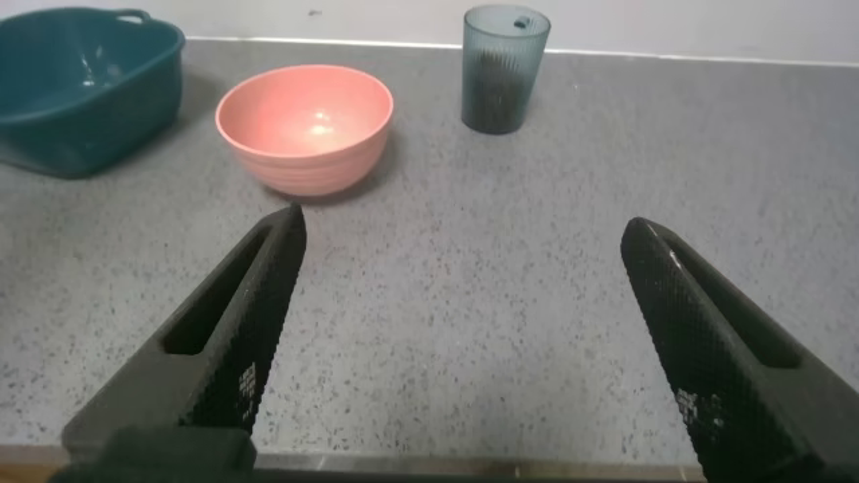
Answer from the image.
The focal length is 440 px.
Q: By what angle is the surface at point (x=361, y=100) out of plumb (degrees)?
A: 22
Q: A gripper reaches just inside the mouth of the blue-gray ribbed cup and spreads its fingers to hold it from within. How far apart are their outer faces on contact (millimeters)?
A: 79
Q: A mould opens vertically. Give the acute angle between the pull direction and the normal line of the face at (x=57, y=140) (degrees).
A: 66
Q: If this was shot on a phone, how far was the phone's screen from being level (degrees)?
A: 44
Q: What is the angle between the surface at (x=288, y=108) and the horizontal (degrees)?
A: 69
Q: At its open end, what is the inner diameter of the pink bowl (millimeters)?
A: 137
